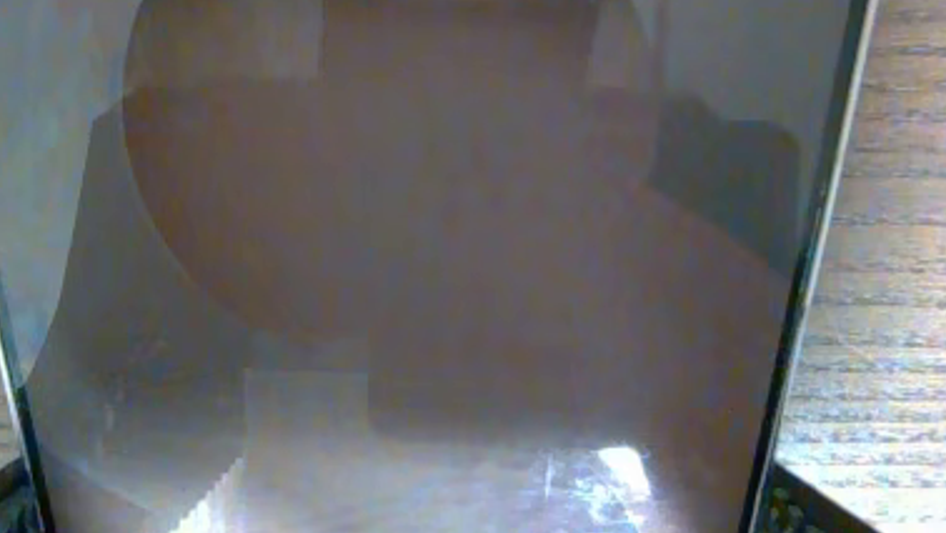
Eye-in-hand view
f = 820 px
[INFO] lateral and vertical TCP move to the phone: Left 0.0 centimetres and up 5.5 centimetres
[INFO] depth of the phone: 7.2 centimetres
